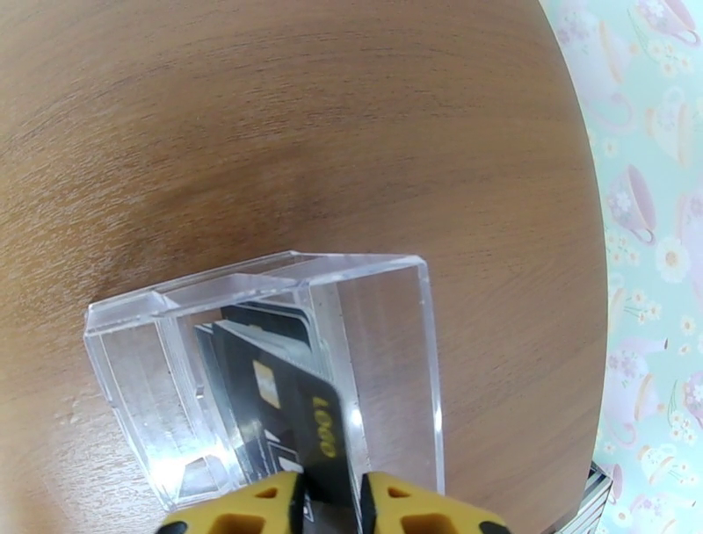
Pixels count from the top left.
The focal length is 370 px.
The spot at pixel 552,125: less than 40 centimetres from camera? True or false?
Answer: true
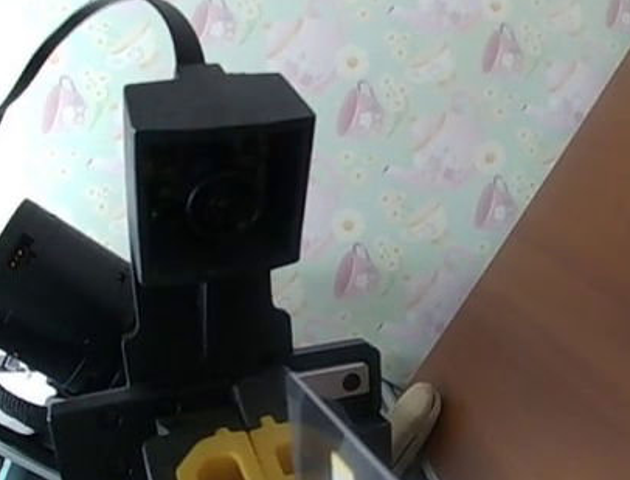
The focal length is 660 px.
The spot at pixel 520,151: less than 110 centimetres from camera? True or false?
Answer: true
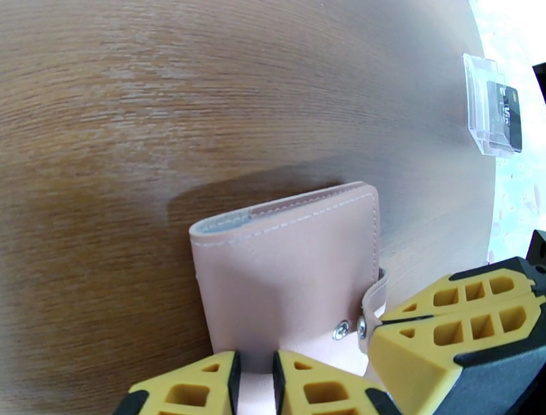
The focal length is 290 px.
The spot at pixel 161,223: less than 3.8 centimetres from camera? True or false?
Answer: false
